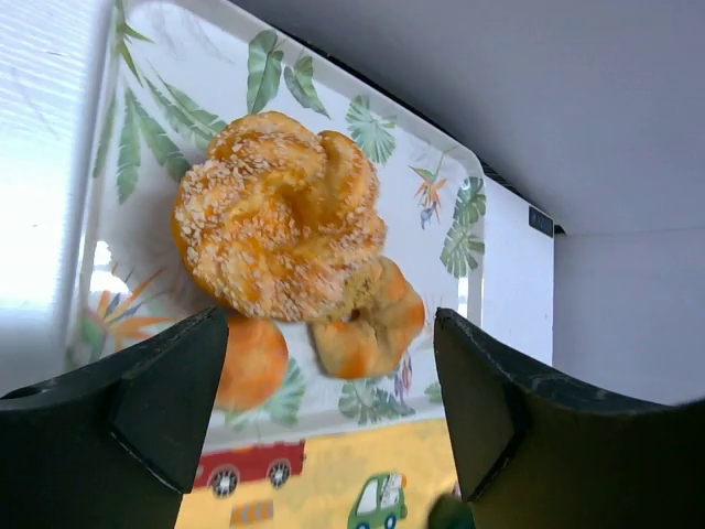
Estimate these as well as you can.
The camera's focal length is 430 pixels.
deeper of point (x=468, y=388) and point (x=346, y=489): point (x=346, y=489)
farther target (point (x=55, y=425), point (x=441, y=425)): point (x=441, y=425)
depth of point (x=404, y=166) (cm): 45.3
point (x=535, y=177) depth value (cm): 62.8
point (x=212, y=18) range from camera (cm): 29.9
